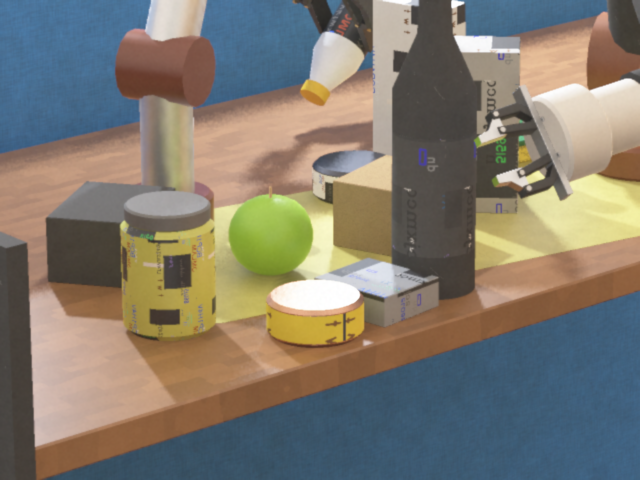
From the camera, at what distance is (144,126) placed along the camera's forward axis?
2.849 m

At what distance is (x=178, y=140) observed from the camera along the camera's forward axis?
284.6 cm

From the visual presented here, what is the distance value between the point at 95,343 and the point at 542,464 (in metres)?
1.347

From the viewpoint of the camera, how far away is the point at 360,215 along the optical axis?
2.809m

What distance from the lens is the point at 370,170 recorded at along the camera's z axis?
2845 millimetres

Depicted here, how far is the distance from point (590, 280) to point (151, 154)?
439mm

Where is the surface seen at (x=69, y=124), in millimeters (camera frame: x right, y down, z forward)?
(-268, -123, 3196)

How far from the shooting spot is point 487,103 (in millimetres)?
2893

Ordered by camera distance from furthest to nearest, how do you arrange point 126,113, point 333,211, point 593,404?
point 593,404, point 126,113, point 333,211

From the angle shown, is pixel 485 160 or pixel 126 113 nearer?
pixel 485 160

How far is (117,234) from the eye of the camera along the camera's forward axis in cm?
270.7

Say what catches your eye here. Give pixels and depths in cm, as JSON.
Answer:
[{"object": "bottle", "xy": [334, 57], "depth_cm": 318.4}, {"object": "box", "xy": [388, 290], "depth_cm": 262.8}]

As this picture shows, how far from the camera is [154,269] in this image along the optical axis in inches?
100.95

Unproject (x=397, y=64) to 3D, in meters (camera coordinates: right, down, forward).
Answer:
(0.078, -0.176, 3.000)

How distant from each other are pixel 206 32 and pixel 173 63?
1.605ft

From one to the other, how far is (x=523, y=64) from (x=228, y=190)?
22.97 inches

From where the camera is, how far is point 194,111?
3.281 m

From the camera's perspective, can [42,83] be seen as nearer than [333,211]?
No
